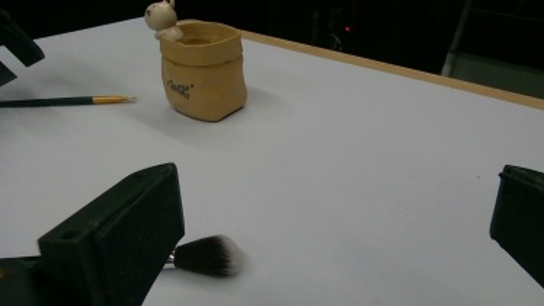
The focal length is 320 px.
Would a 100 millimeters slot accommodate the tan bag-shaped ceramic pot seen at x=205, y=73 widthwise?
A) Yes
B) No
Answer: A) Yes
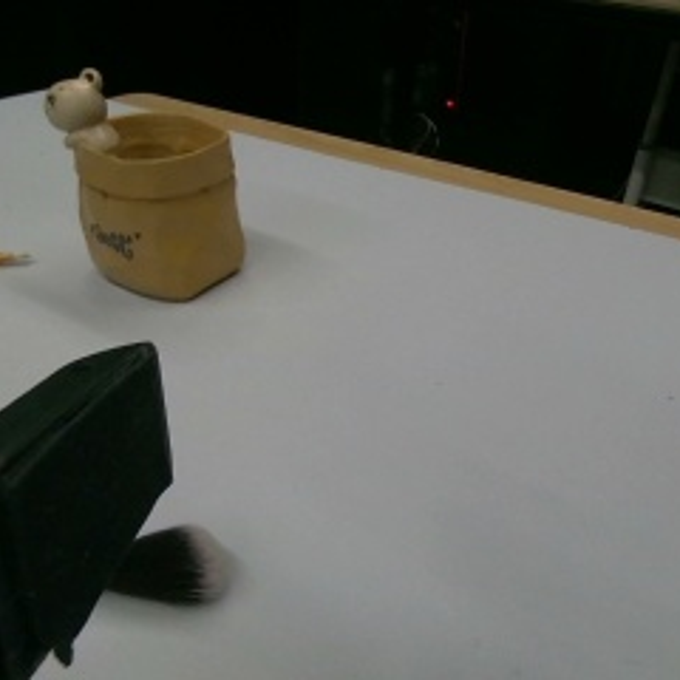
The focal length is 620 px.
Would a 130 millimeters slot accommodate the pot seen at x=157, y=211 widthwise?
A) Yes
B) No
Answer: A) Yes
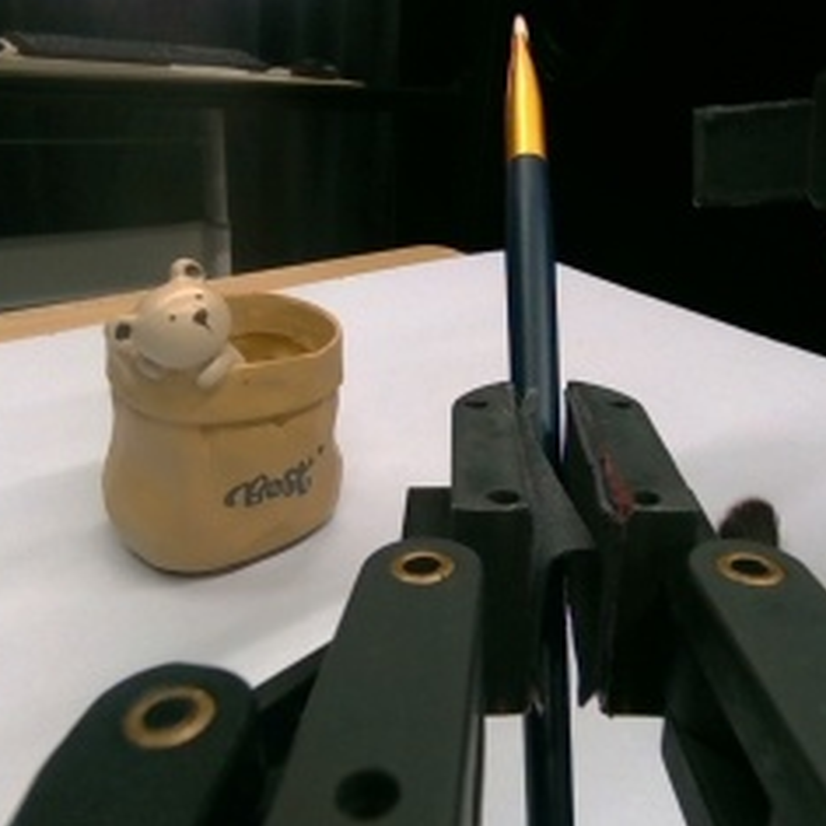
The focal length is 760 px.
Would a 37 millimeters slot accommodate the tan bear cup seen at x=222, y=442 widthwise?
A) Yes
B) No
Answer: B) No
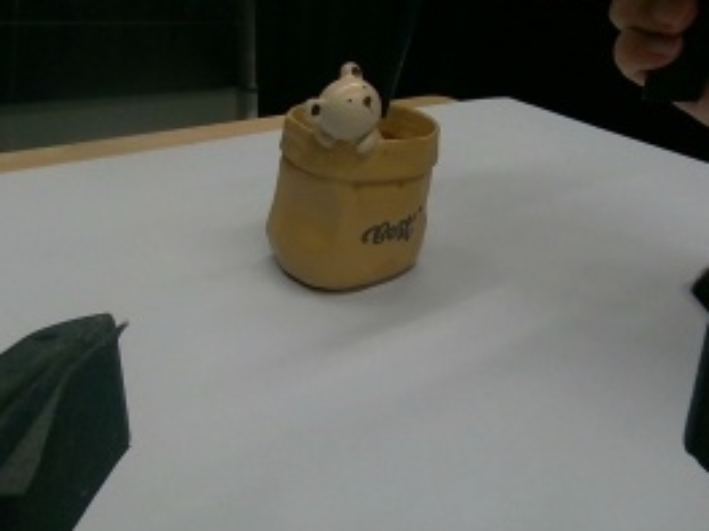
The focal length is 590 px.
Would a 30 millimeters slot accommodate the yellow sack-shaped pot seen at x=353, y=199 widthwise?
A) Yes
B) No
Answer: B) No
